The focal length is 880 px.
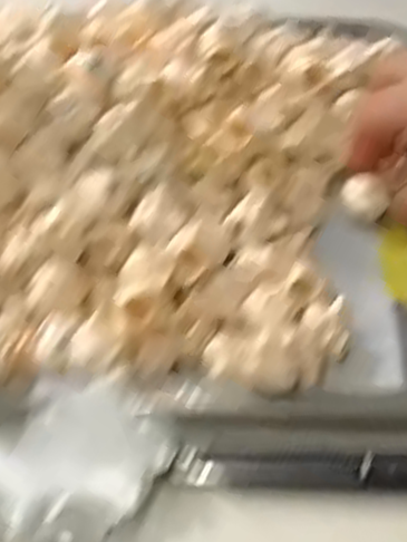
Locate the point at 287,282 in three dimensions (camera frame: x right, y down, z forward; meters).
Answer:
(0.033, 0.004, 0.347)

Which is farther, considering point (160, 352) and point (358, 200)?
point (358, 200)

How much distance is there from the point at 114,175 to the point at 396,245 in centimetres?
12.9

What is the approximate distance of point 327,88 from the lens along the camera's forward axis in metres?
0.421

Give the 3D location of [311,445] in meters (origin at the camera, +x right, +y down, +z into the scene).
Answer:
(0.038, 0.062, 0.315)

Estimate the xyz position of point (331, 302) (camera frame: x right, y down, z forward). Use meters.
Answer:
(0.051, 0.012, 0.348)

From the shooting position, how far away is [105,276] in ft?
1.143

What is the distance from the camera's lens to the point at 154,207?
33.4cm

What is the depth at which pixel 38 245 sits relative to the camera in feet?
1.104

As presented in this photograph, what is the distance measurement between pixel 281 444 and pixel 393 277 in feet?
0.326

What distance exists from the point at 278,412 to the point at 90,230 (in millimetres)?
100

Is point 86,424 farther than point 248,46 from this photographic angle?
No

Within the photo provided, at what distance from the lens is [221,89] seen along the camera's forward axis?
39.0cm

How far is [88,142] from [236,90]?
3.22 inches

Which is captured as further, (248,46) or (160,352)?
(248,46)

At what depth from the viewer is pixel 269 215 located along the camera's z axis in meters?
0.358

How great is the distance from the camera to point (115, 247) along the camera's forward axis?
1.126 feet

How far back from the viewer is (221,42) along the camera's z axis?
15.42 inches

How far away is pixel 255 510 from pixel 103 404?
64 mm

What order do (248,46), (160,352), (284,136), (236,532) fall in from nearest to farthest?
(236,532), (160,352), (284,136), (248,46)

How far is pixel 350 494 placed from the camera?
1.009ft

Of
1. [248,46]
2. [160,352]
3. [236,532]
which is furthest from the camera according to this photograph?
[248,46]

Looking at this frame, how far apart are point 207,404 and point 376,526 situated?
72 mm
